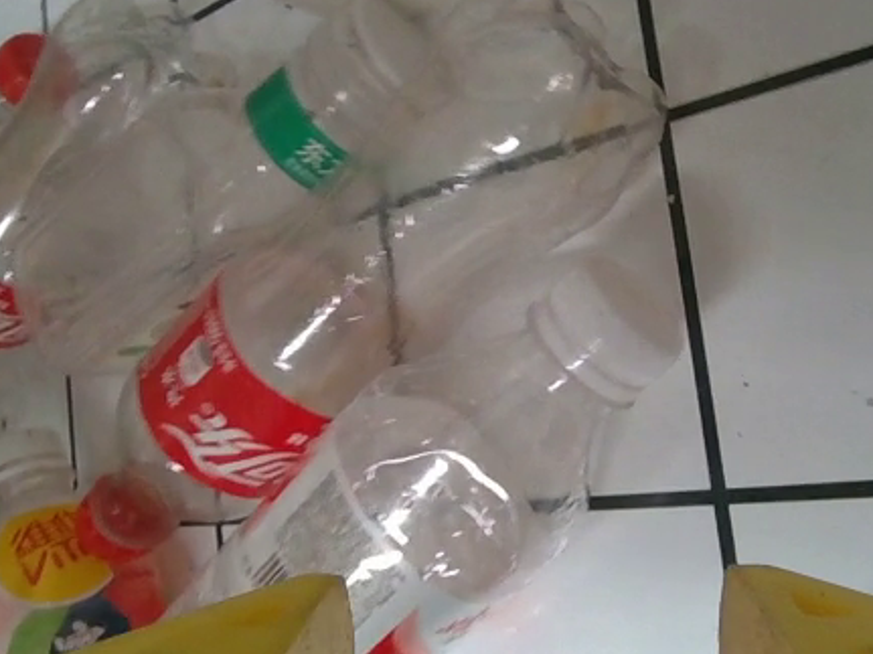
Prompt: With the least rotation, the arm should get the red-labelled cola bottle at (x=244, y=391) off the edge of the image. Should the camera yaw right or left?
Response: right

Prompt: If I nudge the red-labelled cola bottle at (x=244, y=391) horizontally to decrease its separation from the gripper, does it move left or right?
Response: right

